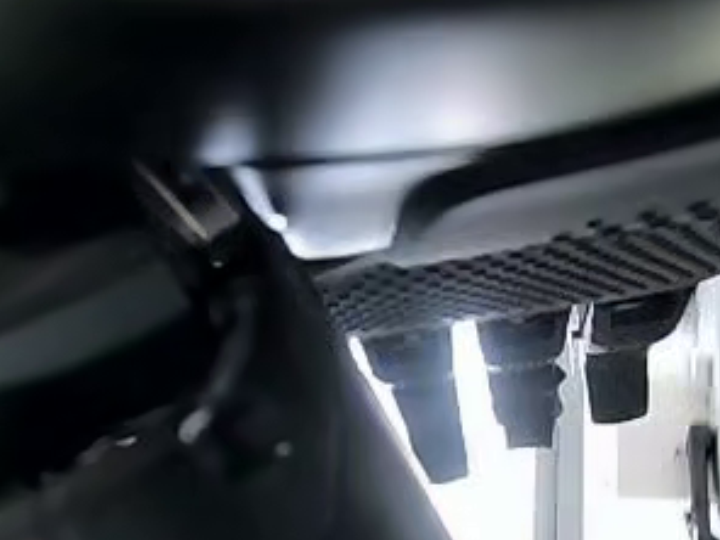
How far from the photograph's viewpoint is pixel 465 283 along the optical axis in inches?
4.10

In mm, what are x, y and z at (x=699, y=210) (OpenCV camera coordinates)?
(37, -6, 79)

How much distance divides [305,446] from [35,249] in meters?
0.026

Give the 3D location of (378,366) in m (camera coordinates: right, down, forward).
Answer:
(0.004, 0.019, 0.148)

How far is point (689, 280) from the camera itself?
0.107 m

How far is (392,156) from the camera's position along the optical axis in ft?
0.225

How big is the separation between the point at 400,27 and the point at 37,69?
25mm

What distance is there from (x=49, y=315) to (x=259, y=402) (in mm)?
17

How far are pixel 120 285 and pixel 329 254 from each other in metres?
0.026

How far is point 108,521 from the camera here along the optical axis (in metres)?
0.056

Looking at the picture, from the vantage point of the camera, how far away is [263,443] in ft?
0.198

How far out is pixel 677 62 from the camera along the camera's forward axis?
6.1 cm

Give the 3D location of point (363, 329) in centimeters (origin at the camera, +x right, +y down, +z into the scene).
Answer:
(0.1, 0.9, 11.0)

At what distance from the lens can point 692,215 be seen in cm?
7.9

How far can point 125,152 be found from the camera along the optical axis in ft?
0.205

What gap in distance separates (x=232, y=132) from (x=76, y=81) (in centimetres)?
1.1

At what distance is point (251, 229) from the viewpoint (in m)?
0.069
